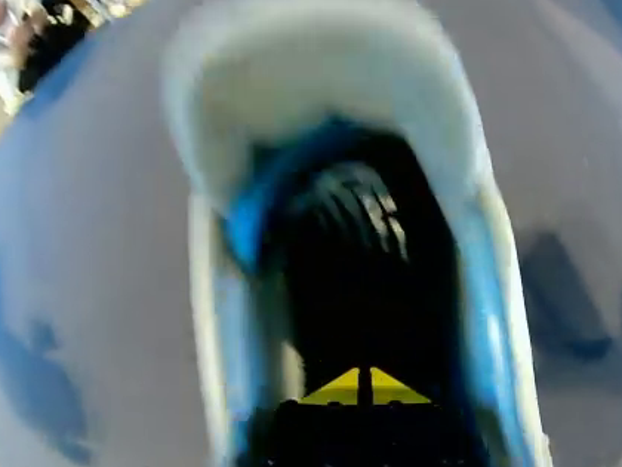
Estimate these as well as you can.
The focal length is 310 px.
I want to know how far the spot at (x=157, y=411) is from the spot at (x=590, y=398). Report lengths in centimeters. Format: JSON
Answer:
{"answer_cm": 26.3}
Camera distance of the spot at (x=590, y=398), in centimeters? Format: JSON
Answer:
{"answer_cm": 10.7}
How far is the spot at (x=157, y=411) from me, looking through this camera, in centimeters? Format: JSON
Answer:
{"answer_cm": 15.7}
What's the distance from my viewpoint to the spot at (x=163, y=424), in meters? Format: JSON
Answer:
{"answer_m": 0.155}
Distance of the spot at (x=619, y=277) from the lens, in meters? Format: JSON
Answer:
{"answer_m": 0.114}
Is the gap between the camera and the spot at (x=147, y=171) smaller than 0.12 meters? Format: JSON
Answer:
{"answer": false}
